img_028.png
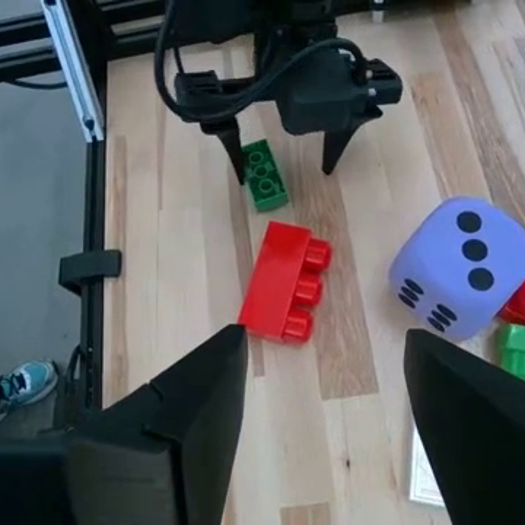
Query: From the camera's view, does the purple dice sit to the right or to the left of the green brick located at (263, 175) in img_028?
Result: right
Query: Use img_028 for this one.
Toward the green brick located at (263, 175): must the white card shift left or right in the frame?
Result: left
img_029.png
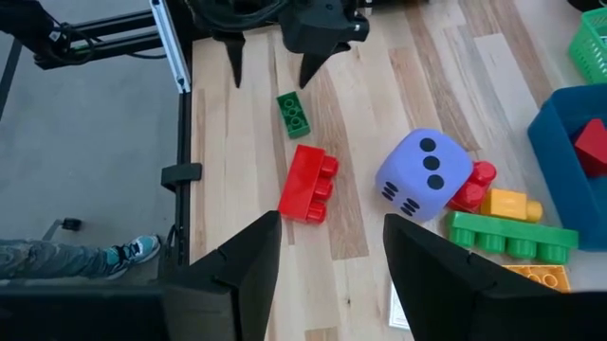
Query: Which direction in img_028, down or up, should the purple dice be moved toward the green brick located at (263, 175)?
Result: up
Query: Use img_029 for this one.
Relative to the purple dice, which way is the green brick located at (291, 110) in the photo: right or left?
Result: left
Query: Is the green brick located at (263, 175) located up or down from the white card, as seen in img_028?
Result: up
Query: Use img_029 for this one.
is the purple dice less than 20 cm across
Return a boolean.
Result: true
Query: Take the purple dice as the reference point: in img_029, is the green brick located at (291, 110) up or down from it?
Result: up
